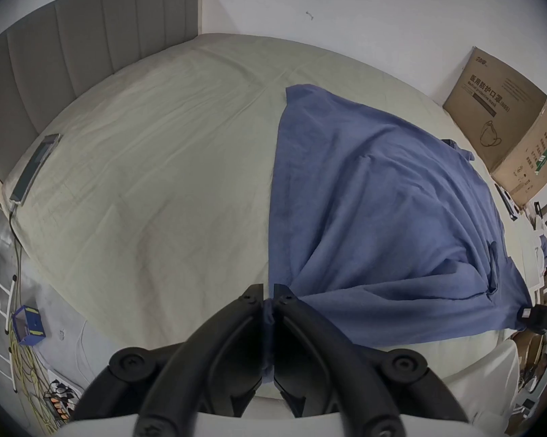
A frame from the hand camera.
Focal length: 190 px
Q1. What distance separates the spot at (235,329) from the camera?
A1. About 6.9 cm.

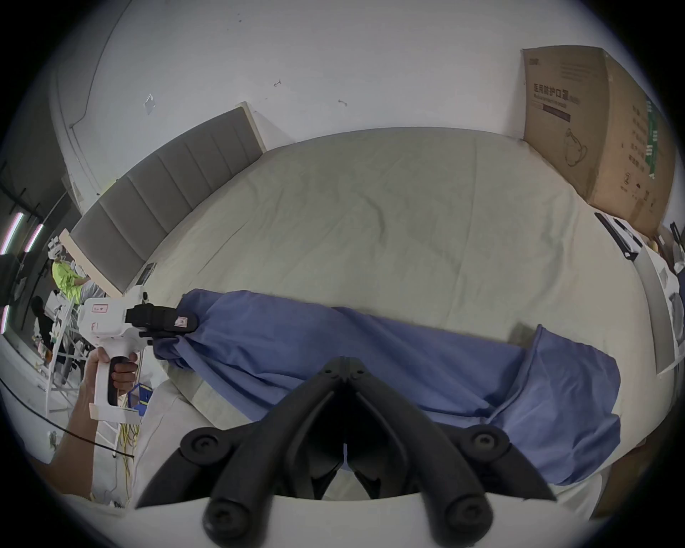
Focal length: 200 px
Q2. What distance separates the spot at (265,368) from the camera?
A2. About 20.9 cm.

